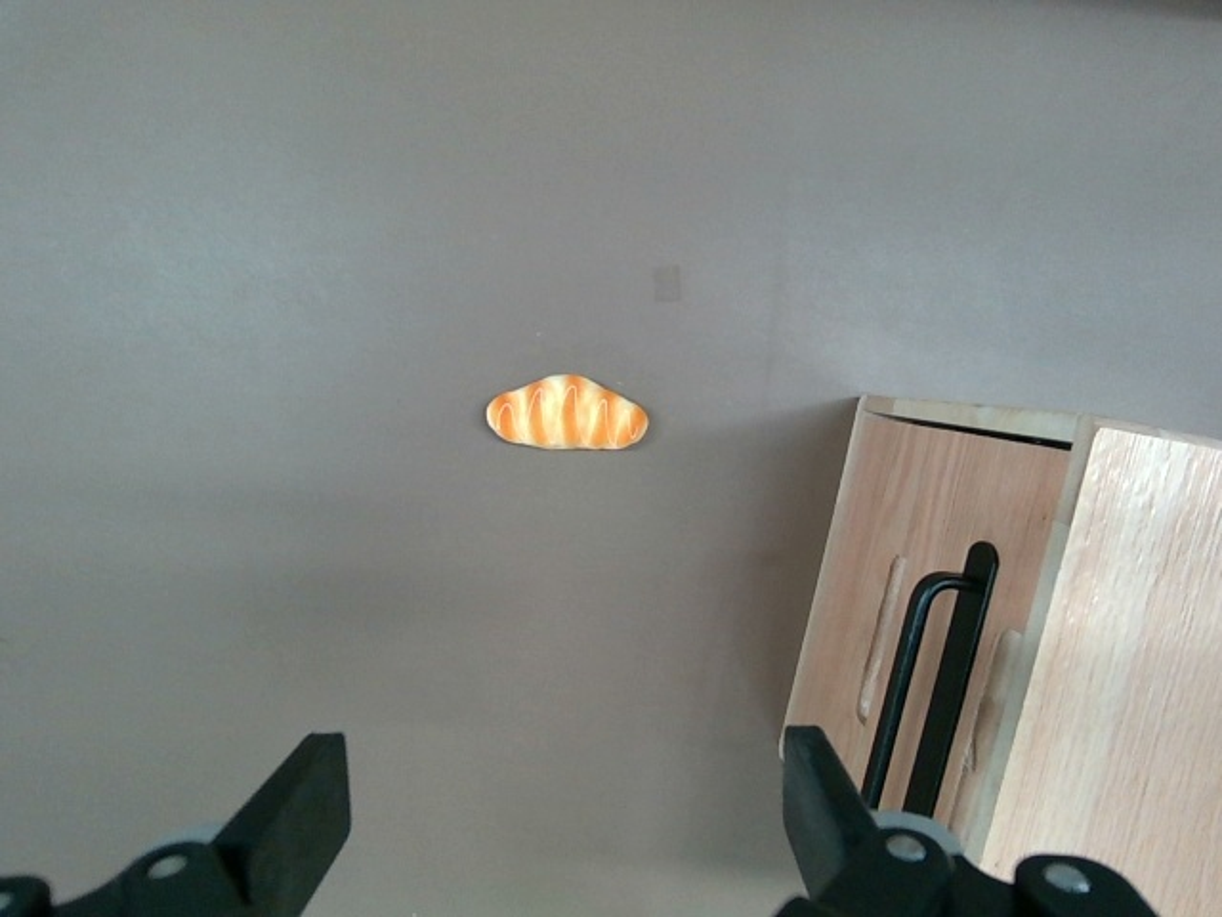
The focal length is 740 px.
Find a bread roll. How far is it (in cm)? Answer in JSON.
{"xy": [569, 415], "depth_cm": 61.1}
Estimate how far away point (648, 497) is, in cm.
65.7
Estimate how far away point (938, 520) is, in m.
0.46
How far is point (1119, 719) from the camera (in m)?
0.34
